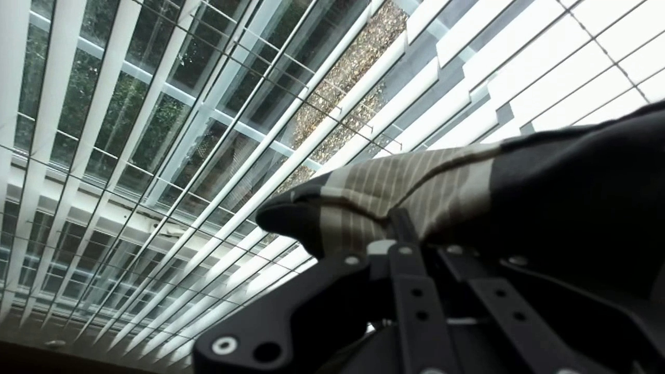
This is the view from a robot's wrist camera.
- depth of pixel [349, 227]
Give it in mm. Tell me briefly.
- The camera sees pixel [349, 227] at a depth of 152 millimeters.
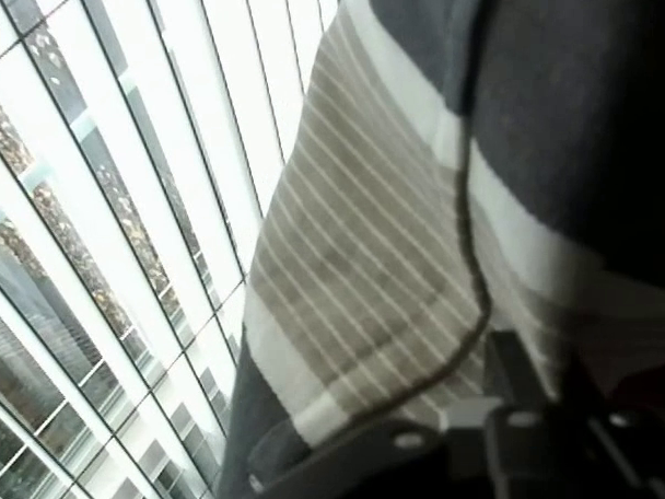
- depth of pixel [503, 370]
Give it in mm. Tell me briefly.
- The camera sees pixel [503, 370] at a depth of 146 millimeters.
